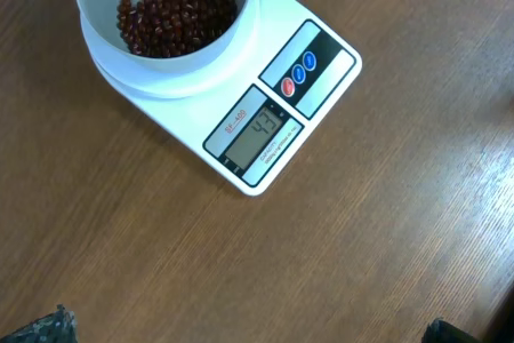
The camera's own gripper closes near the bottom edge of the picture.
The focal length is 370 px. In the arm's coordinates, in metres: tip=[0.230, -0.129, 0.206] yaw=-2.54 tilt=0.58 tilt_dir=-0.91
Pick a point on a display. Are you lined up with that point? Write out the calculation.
Display: pixel (265, 125)
Where the gripper would land: (261, 278)
Offset right in the image: about 0.002 m
Offset up in the image: about 0.123 m
Image right, in the arm's axes = (cos(yaw), sin(yaw)) = (cos(-2.54), sin(-2.54)) = (-0.824, -0.566)
Image up, in the arm's axes = (-sin(yaw), cos(yaw)) = (0.566, -0.824)
Move = offset right * image right + offset up * image up = 0.002 * (-0.824, -0.566) + 0.123 * (0.566, -0.824) = (0.068, -0.102) m
Goal = tip + move = (0.230, -0.129) + (0.068, -0.102) = (0.298, -0.231) m
Length of the move = sqrt(0.068^2 + (-0.102)^2) = 0.123 m
Lined up (within 0.02 m)? 0.123 >= 0.02, so no
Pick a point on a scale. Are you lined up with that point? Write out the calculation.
Scale: pixel (242, 108)
Where the gripper would land: (261, 278)
Offset right in the image: about -0.016 m
Offset up in the image: about 0.137 m
Image right, in the arm's axes = (cos(yaw), sin(yaw)) = (cos(-2.54), sin(-2.54)) = (-0.824, -0.566)
Image up, in the arm's axes = (-sin(yaw), cos(yaw)) = (0.566, -0.824)
Move = offset right * image right + offset up * image up = -0.016 * (-0.824, -0.566) + 0.137 * (0.566, -0.824) = (0.091, -0.104) m
Goal = tip + move = (0.230, -0.129) + (0.091, -0.104) = (0.321, -0.233) m
Length of the move = sqrt(0.091^2 + (-0.104)^2) = 0.138 m
Lined up (within 0.02 m)? 0.138 >= 0.02, so no
